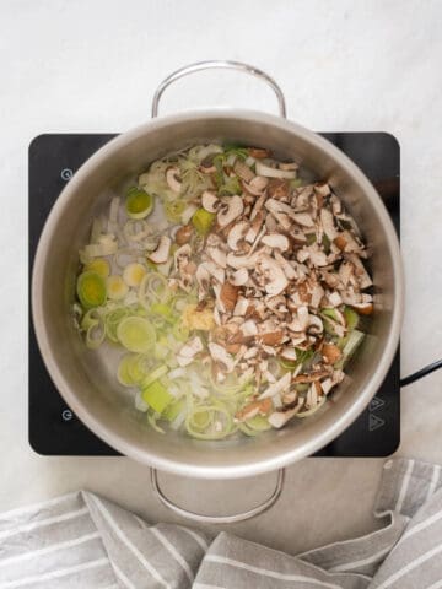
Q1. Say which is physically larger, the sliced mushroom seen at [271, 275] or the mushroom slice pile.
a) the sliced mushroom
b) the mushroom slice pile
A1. b) the mushroom slice pile

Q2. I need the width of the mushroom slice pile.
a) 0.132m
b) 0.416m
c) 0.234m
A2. a) 0.132m

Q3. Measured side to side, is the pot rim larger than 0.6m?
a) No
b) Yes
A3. a) No

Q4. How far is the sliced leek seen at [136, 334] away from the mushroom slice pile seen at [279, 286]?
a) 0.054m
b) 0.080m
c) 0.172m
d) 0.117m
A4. d) 0.117m

